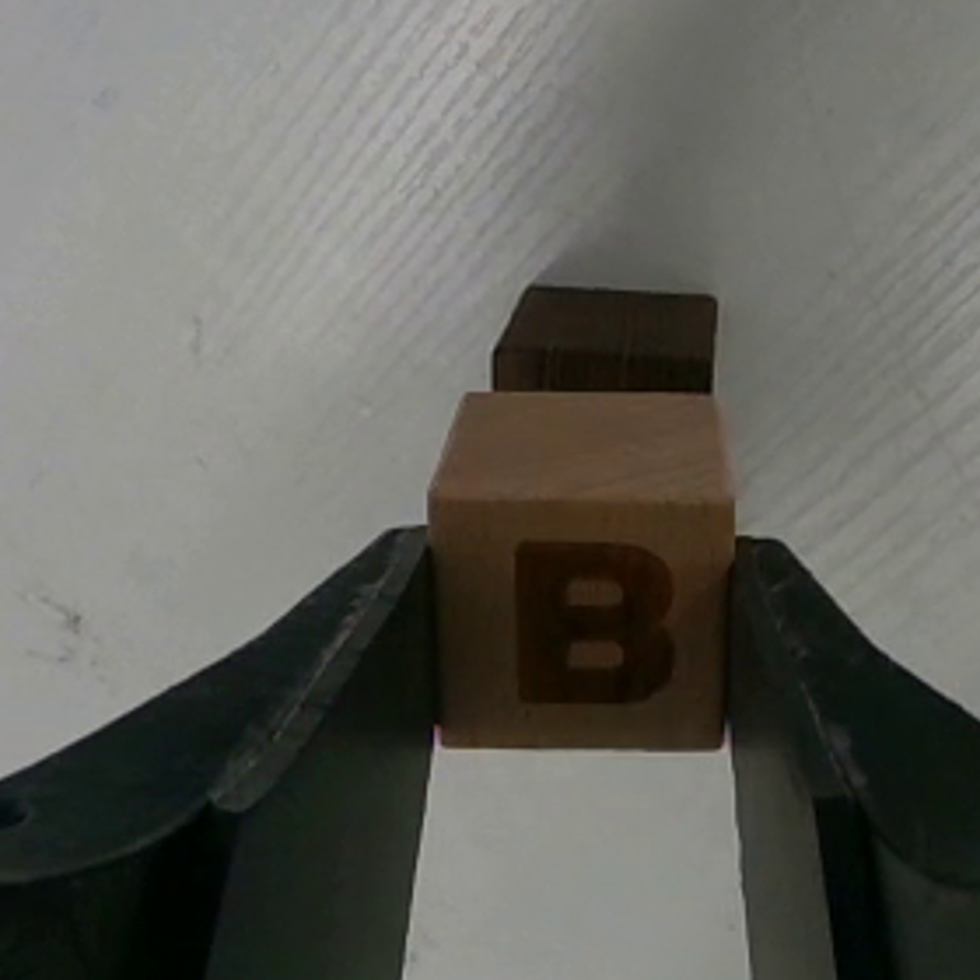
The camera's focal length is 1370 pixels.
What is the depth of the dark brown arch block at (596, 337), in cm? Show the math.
Actual span ≈ 2.9 cm
Edge pixels: (502, 337), (715, 337)
Span in pixels = 715 - 502 = 213 px
Distance = focal length * actual span / span in pixels = 1370 * 2.9 / 213 = 18.7 cm
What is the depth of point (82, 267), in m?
0.21
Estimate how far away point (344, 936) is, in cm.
10.1
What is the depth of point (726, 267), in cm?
20.5
